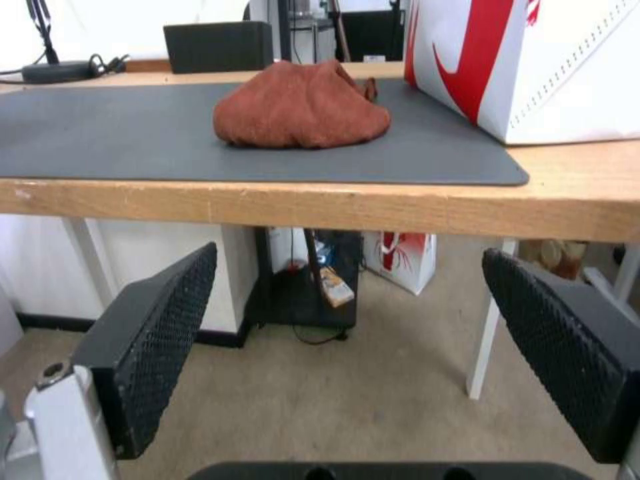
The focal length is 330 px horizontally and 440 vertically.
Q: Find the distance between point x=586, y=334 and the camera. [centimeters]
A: Looks like 7.8 cm.
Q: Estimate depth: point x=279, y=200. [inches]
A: Roughly 8.7 in from the viewpoint.
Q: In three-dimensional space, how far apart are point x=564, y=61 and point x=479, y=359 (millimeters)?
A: The distance is about 838 mm.
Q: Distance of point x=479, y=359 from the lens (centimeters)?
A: Roughly 94.5 cm.
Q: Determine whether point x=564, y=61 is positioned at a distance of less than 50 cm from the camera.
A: yes
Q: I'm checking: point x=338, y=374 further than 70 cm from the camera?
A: yes
